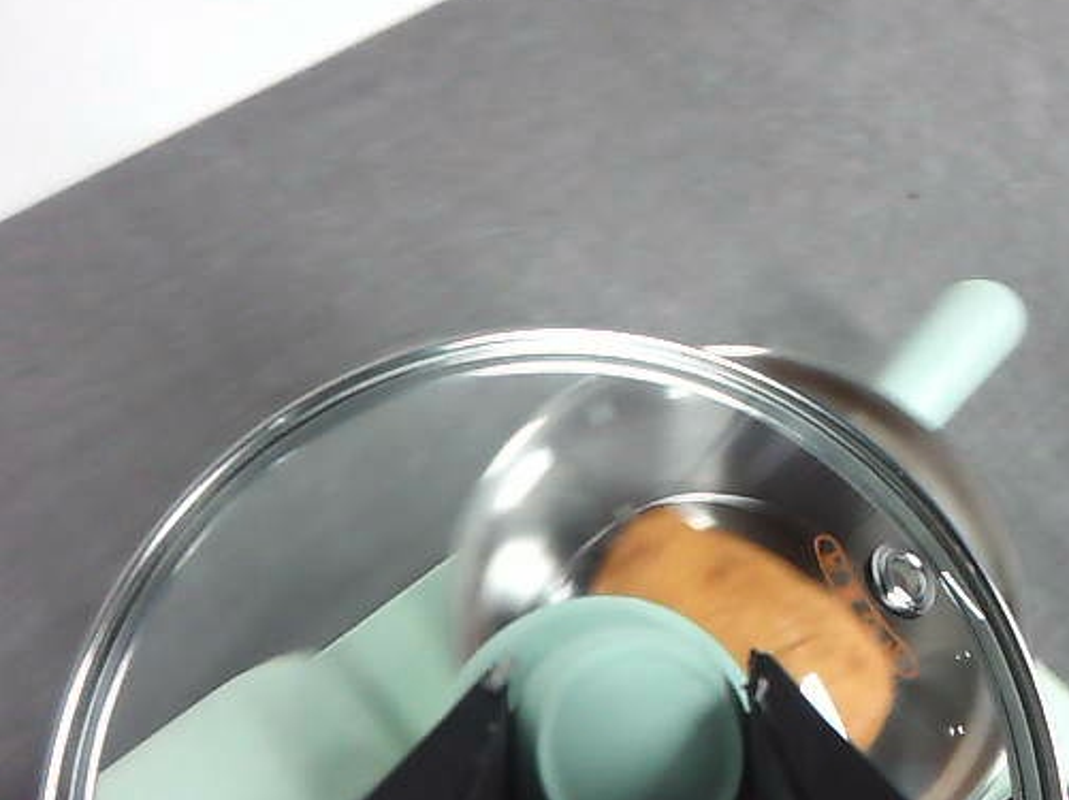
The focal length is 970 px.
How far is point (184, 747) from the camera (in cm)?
29.0
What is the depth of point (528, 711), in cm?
10.9
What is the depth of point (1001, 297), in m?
0.342
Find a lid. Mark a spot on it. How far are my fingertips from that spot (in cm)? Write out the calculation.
Where the fingertips would meet: at (636, 696), depth: about 12.3 cm
Lid: at (278, 570), depth: about 40.5 cm
Forward = object depth - fingertip depth = 40.5 - 12.3 = 28.2 cm
Right of the fingertips: about -14.7 cm
Down from the fingertips: about 1.5 cm
Distance = sqrt(forward^2 + right^2 + down^2) = sqrt(28.2^2 + (-14.7)^2 + 1.5^2) = 31.8 cm
